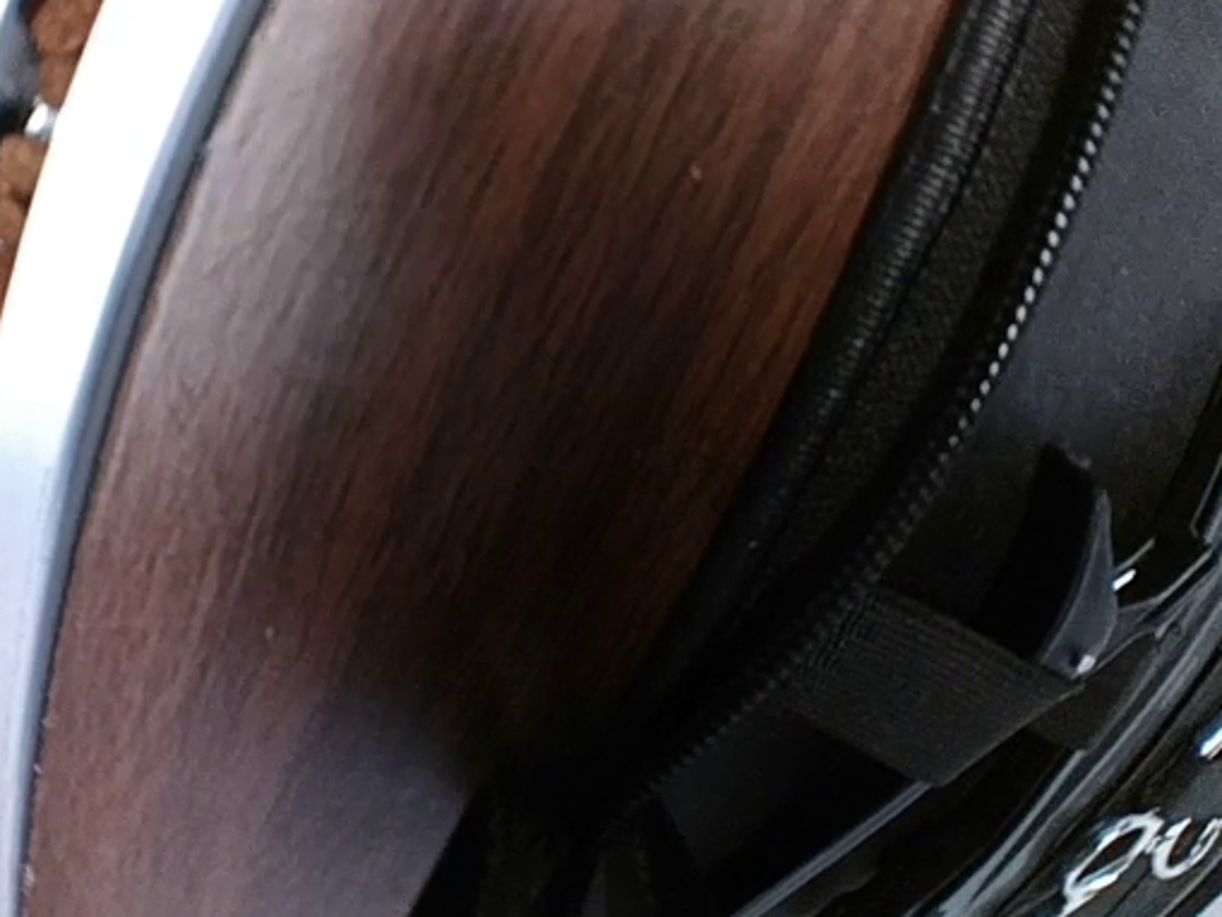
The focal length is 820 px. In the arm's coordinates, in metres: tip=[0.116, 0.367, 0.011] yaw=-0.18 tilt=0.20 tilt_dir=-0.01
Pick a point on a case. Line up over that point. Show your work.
Case: pixel (1117, 176)
Going straight down, the gripper lands at: (565, 822)
Offset right in the image ≈ 0.061 m
Offset up in the image ≈ 0.078 m
Image right, in the arm's axes = (cos(yaw), sin(yaw)) = (cos(-0.18), sin(-0.18)) = (0.984, -0.179)
Image up, in the arm's axes = (-sin(yaw), cos(yaw)) = (0.179, 0.984)
Move = offset right * image right + offset up * image up = 0.061 * (0.984, -0.179) + 0.078 * (0.179, 0.984) = (0.074, 0.066) m
New position = tip + move = (0.116, 0.367) + (0.074, 0.066) = (0.190, 0.433) m
Distance to move = sqrt(0.074^2 + 0.066^2) = 0.099 m
Lined up before the move (within 0.02 m)? 0.099 >= 0.02, so no
